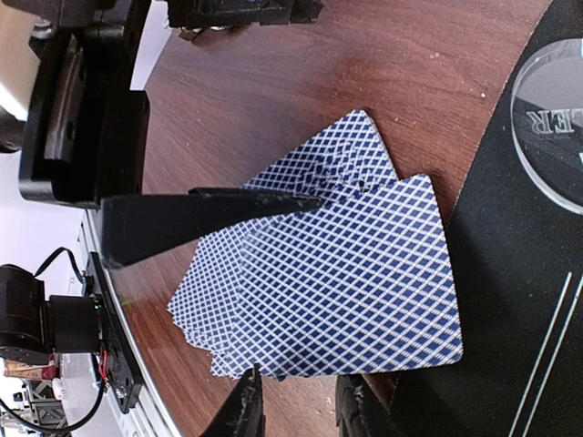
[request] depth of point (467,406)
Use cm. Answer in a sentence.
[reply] The distance between the lens and point (467,406) is 7.9 cm.
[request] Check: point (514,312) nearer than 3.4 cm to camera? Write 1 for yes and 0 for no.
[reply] 0
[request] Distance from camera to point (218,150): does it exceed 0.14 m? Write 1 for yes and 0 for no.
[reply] 1
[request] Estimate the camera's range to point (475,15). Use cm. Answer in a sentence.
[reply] Along the camera's viewing axis, point (475,15) is 9.8 cm out.
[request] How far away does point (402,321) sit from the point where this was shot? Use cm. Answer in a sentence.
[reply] Relative to the camera, point (402,321) sits at a depth of 8.4 cm.
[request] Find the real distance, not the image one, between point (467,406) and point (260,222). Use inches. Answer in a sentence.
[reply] The Euclidean distance from point (467,406) to point (260,222) measures 4.4 in.
